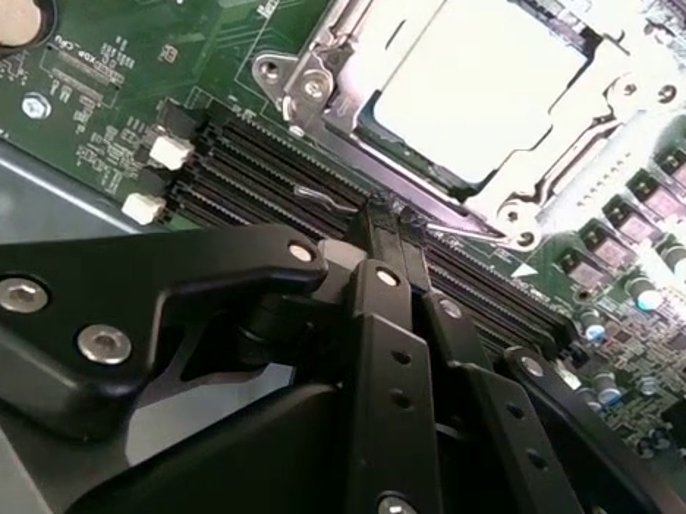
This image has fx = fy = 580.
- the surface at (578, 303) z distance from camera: 19.9cm
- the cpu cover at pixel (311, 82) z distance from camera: 15.8cm
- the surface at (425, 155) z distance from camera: 16.6cm
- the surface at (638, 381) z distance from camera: 21.6cm
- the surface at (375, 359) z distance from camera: 8.8cm
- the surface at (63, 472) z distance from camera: 6.5cm
